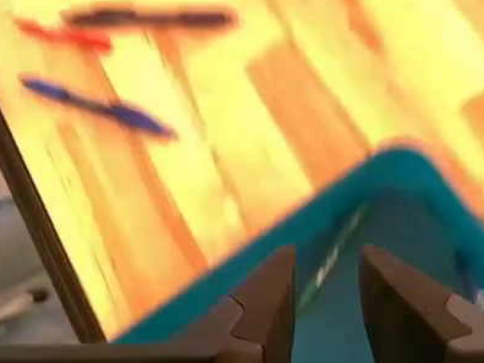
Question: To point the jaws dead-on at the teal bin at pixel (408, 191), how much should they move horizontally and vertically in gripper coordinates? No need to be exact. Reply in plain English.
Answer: The sideways and vertical offset from the gripper's axis to the teal bin at pixel (408, 191) is 6 centimeters to the right and 3 centimeters down.

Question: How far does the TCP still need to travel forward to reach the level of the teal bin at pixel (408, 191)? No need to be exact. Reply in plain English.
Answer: Measured along the approach axis, the fingertips are short of the teal bin at pixel (408, 191) by 13 centimeters.

